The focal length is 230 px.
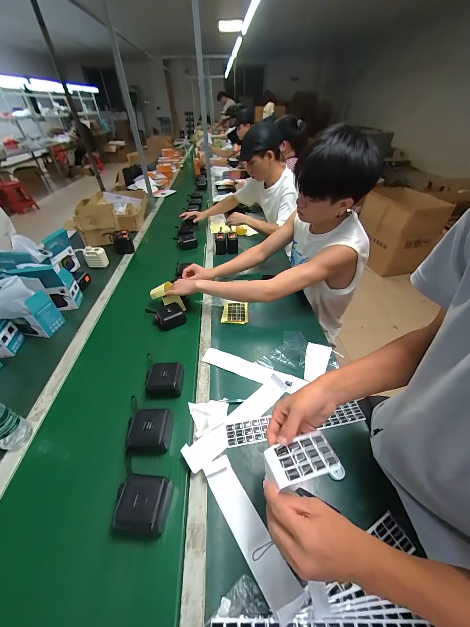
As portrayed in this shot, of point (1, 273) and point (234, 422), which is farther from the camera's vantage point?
point (1, 273)

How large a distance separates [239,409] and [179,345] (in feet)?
1.221

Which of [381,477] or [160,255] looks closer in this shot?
[381,477]

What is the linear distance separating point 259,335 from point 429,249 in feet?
7.339

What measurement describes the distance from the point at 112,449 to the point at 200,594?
0.465 meters

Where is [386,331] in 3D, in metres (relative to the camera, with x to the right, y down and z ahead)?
(1.139, 0.135, 1.745)

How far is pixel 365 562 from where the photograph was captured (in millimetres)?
266

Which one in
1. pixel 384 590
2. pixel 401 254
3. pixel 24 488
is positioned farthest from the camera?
pixel 401 254

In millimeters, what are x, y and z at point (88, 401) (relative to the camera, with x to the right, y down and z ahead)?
(-473, 282, 748)

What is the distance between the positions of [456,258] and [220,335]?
632 millimetres

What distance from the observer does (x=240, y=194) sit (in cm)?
143.5

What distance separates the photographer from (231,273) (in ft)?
3.478

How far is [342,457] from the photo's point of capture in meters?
0.529

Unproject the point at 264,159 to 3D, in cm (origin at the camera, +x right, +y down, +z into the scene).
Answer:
(14.8, -78.0, 117.2)

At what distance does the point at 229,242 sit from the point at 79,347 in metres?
0.827

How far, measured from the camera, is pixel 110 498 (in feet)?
2.132

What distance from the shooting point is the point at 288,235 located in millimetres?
1030

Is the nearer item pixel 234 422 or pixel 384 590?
pixel 384 590

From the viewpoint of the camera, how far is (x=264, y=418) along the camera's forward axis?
0.603 metres

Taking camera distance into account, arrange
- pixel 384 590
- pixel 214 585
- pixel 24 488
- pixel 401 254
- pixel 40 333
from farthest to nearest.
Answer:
1. pixel 401 254
2. pixel 40 333
3. pixel 24 488
4. pixel 214 585
5. pixel 384 590

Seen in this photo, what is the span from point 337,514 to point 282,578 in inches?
8.69

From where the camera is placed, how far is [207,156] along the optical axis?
2.268 meters

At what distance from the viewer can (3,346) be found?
2.374ft
